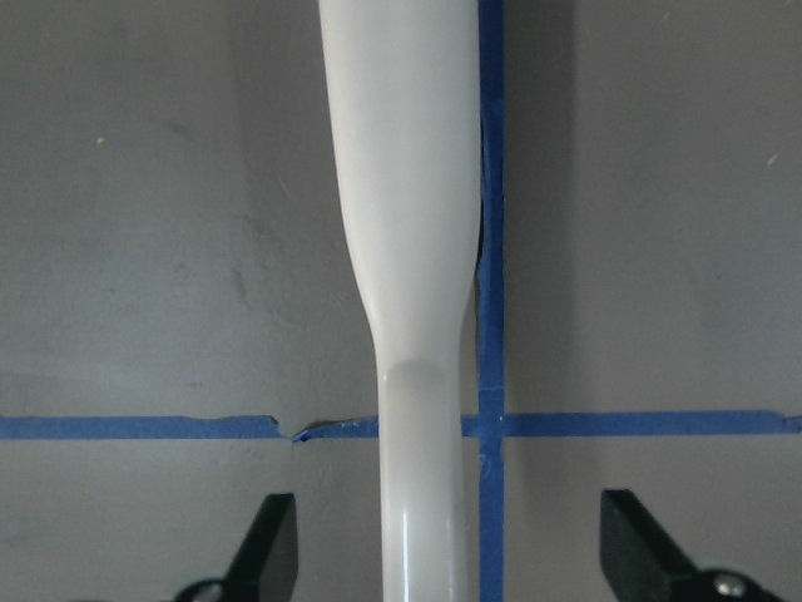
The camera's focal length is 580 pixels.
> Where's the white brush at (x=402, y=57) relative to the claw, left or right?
left
